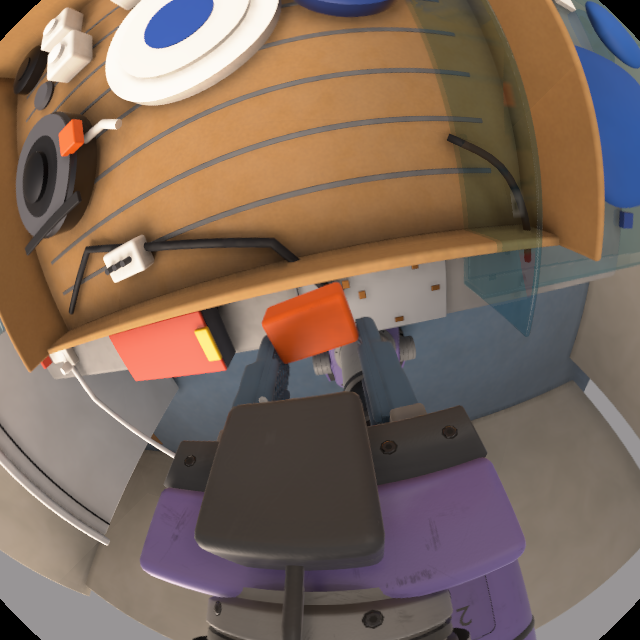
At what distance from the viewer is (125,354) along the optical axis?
1.196 ft

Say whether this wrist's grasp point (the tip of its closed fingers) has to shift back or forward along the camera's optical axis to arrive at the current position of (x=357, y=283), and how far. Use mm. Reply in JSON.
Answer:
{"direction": "forward", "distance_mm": 190}

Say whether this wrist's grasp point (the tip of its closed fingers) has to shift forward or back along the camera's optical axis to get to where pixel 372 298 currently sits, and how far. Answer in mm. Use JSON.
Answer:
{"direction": "forward", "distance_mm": 201}

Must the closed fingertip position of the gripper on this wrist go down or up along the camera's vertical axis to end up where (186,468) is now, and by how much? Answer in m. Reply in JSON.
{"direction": "down", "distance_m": 0.031}

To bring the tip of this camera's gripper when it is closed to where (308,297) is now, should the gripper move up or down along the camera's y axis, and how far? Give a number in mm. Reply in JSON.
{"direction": "up", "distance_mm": 27}

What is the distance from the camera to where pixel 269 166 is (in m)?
0.275

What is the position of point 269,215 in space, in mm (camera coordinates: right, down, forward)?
(-65, -134, 305)

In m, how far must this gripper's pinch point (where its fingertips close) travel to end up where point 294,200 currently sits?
0.218

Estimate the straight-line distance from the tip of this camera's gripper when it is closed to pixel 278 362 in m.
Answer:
0.037

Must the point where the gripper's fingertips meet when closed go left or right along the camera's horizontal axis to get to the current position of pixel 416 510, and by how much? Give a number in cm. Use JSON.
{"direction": "right", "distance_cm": 2.1}

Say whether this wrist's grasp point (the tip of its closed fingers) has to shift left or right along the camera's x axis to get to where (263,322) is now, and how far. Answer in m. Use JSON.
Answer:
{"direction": "left", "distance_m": 0.029}

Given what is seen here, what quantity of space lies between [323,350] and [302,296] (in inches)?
1.22

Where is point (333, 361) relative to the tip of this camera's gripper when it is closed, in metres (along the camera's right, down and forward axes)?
(0.043, 0.119, 0.662)

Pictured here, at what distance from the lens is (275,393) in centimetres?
12.2

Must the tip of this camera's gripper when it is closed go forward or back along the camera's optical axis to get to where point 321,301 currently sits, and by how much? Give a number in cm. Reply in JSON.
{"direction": "back", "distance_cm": 3.4}

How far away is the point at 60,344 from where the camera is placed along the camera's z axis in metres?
0.320

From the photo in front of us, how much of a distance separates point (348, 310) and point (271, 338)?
0.042m

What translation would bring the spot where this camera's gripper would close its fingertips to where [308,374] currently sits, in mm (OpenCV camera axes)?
(-63, 279, 1201)

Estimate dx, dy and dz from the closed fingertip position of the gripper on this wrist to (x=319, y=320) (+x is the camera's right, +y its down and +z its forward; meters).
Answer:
(-0.001, -0.015, -0.030)

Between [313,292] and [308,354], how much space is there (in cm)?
3.3
